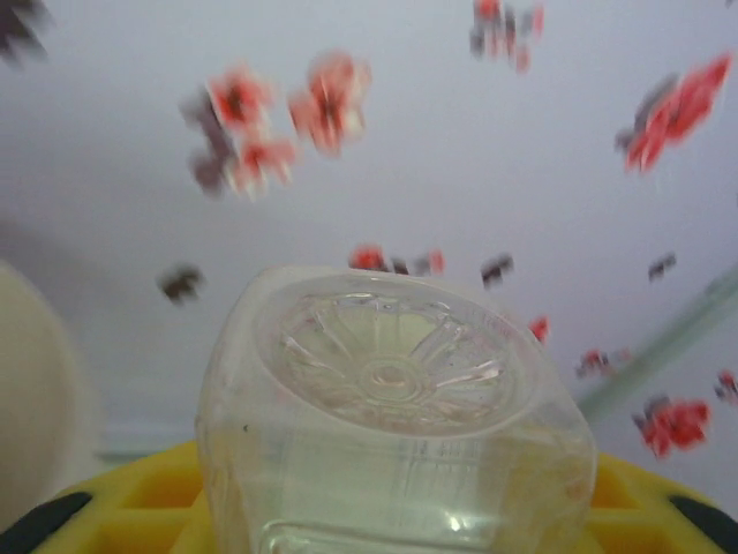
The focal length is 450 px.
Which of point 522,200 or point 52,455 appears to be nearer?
point 52,455

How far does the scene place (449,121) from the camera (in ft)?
1.23

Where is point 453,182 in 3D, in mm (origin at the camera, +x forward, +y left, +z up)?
(418, -78, 86)

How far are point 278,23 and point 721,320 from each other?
2.503ft

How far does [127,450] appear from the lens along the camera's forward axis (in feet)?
1.62

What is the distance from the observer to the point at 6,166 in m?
0.30

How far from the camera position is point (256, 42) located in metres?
0.29

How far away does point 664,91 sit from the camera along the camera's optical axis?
0.42 metres

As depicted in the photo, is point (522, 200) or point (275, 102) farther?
point (522, 200)

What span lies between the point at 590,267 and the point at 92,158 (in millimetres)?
540

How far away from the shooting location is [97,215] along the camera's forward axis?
336mm

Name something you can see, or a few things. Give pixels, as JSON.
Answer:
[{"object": "clear bottle", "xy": [392, 404]}]

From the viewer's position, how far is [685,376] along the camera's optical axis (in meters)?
0.72

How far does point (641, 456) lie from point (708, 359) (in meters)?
0.19

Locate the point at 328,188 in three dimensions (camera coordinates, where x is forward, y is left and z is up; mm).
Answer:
(383, 35, 74)

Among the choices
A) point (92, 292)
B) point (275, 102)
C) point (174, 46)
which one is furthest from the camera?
point (92, 292)

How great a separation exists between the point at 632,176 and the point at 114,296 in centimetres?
52.4

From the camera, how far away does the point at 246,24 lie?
0.28m
